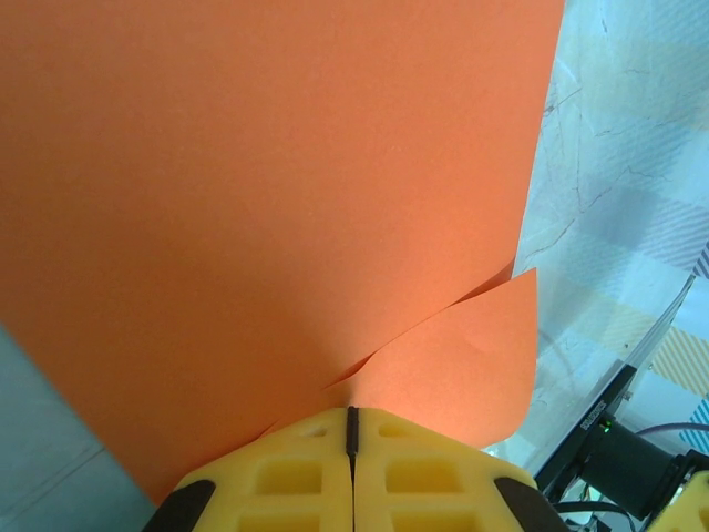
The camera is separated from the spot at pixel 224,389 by 3 inches.
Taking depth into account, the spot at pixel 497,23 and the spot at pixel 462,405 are 4 inches apart.
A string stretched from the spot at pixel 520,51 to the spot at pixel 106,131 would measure 3 inches.
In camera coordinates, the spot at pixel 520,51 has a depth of 3 inches.
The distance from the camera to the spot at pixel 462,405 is 5 inches.
